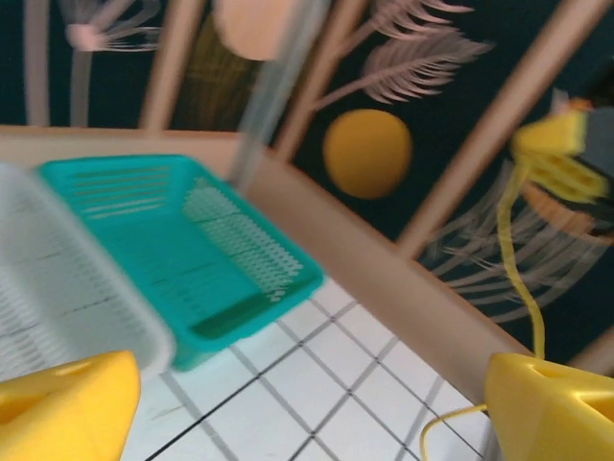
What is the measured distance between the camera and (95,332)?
0.41 meters

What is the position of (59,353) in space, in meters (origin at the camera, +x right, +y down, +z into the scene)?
(-0.265, 0.131, 0.406)

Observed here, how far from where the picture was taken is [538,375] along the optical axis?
7.8 centimetres

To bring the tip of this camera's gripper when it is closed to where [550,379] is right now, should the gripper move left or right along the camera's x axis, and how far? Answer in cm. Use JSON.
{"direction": "right", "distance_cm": 4.8}

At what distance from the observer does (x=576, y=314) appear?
604mm

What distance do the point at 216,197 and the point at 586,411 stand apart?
24.90 inches

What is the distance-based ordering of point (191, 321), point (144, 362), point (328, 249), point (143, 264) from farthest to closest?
point (328, 249) → point (143, 264) → point (191, 321) → point (144, 362)

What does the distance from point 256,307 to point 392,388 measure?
249 millimetres

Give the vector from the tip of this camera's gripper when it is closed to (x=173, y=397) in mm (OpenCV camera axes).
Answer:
(-151, 152, 335)

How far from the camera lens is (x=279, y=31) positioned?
0.76 metres

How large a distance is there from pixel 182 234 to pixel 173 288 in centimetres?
13.2

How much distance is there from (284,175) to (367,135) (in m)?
0.22

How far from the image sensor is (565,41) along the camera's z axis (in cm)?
54.5

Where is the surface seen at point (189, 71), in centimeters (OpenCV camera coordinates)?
(-20.3, -28.2, 66.2)

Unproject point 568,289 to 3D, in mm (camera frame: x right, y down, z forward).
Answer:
(424, 91, 604)

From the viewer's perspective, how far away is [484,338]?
0.69 metres

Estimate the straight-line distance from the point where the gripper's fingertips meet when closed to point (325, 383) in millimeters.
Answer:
486

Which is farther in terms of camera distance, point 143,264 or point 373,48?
point 373,48

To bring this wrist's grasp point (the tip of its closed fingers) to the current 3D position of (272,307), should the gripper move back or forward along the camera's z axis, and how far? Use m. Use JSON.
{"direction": "forward", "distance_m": 0.370}

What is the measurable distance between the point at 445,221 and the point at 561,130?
45.2cm

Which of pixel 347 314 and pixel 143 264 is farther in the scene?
pixel 347 314

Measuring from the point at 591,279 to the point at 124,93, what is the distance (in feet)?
2.59

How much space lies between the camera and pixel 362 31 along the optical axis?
70.9 centimetres

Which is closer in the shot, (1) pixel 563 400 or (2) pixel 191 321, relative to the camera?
(1) pixel 563 400

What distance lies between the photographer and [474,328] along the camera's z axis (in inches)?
27.50

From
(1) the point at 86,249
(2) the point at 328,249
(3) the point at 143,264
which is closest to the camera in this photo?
(1) the point at 86,249

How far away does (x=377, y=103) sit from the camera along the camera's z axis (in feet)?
2.37
